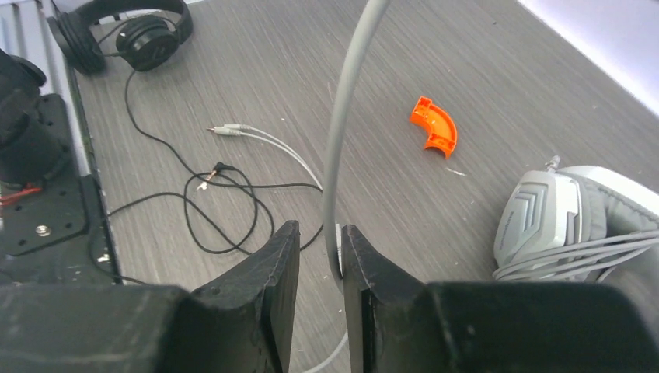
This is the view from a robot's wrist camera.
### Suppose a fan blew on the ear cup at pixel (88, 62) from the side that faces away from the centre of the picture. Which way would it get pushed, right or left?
right

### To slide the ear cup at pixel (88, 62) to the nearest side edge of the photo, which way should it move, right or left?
left

